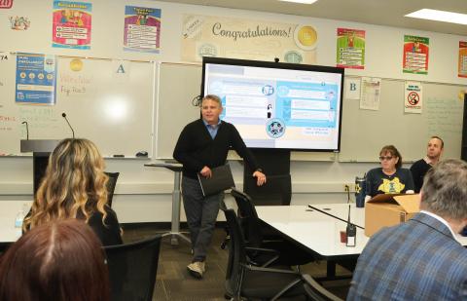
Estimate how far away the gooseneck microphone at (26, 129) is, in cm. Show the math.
Opposite edges: (24, 120), (29, 139)
Real size parallel to the image plane ≈ 20.5 cm
Size in the image = √((29 - 24)² + (139 - 120)²) = 20 px
Focal length ≈ 450 px
Distance = focal length · real size / size in the image = 450 · 20.5 / 20 = 461.2 cm
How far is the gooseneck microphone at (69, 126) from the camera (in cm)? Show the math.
Opposite edges: (62, 112), (74, 137)
Real size parallel to the image plane ≈ 30.3 cm
Size in the image = √((74 - 62)² + (137 - 112)²) = 28 px
Distance = focal length · real size / size in the image = 450 · 30.3 / 28 = 487.0 cm
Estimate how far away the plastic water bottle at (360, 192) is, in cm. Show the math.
Opposite edges: (360, 177), (360, 207)
Real size parallel to the image plane ≈ 24.6 cm
Size in the image = 207 - 177 = 30 px
Distance = focal length · real size / size in the image = 450 · 24.6 / 30 = 369.0 cm
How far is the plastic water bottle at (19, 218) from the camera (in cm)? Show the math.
Opposite edges: (22, 210), (17, 228)
Real size parallel to the image plane ≈ 10.0 cm
Size in the image = √((22 - 17)² + (228 - 210)²) = 19 px
Distance = focal length · real size / size in the image = 450 · 10.0 / 19 = 236.8 cm
